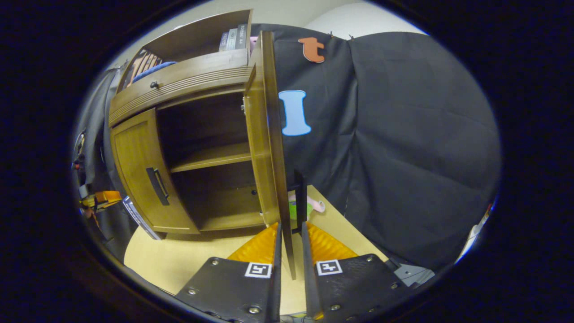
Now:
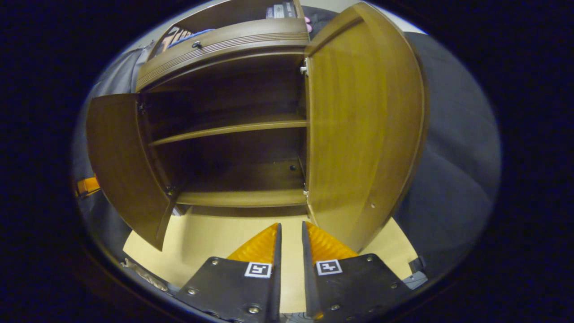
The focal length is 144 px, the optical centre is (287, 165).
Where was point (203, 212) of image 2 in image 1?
[181, 237]
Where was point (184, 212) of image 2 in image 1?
[163, 237]
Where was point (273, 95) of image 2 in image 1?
[229, 123]
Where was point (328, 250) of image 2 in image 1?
on the gripper
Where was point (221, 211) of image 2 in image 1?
[196, 234]
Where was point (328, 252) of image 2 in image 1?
on the gripper
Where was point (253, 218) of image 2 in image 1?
[224, 239]
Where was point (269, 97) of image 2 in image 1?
[226, 125]
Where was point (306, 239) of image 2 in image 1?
on the gripper
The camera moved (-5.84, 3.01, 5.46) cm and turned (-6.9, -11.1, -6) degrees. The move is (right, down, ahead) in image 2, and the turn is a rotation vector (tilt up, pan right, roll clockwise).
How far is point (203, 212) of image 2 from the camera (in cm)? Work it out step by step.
Same point in image 1: (181, 237)
Lens distortion: too large to triangulate
Depth by eye: about 51.3 cm
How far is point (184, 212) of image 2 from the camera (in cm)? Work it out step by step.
Same point in image 1: (163, 237)
Lens distortion: too large to triangulate
Depth by eye: about 49.4 cm
